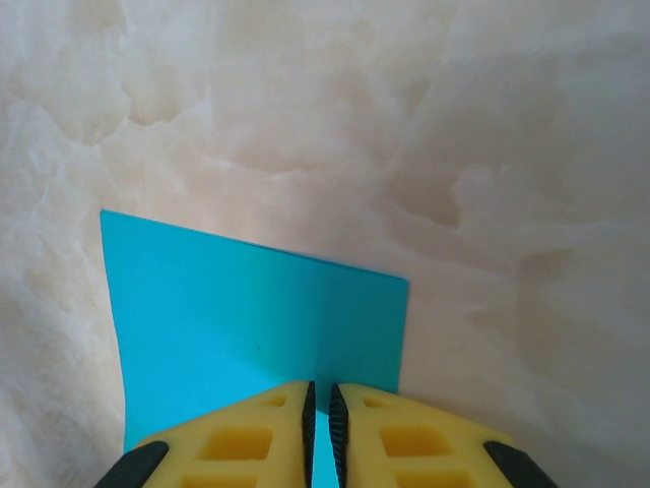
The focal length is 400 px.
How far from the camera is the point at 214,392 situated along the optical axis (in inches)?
4.52

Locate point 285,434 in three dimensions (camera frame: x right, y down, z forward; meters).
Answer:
(-0.007, 0.031, 0.067)

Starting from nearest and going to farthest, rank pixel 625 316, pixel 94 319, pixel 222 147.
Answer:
1. pixel 625 316
2. pixel 222 147
3. pixel 94 319

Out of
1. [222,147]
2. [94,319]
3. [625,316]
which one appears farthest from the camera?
[94,319]

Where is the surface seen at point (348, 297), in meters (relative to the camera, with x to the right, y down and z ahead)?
(0.005, 0.010, 0.084)

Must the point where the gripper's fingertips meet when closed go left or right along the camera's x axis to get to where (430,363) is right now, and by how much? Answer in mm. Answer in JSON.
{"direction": "right", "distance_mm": 20}

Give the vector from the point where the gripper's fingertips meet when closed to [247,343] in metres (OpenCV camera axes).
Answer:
(-0.021, -0.011, 0.009)

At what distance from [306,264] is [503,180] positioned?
4.3cm

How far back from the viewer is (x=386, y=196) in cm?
7.5

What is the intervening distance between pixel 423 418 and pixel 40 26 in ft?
0.473

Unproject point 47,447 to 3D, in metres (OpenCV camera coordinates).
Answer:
(-0.136, 0.097, 0.193)

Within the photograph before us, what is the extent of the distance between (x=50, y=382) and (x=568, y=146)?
8.15 inches

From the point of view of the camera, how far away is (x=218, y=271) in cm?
10.2

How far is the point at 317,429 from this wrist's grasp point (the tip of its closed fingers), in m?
0.010

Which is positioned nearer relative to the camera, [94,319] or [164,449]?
[164,449]

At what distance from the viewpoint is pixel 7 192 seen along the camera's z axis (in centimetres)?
14.9

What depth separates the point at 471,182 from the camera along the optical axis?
2.61 inches

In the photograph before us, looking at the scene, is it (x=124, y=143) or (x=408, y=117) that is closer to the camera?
(x=408, y=117)

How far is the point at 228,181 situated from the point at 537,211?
0.065 metres

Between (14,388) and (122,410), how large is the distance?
0.308ft

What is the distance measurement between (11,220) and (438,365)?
0.544 ft

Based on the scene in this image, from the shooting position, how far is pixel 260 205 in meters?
0.090

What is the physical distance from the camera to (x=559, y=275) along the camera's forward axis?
63 millimetres

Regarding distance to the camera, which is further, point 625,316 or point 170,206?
point 170,206

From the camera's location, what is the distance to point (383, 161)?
7.3 cm

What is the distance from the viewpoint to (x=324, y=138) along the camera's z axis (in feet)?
0.256

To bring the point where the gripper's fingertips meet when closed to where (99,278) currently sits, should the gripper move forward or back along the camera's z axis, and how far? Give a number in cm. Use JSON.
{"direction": "forward", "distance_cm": 3.8}
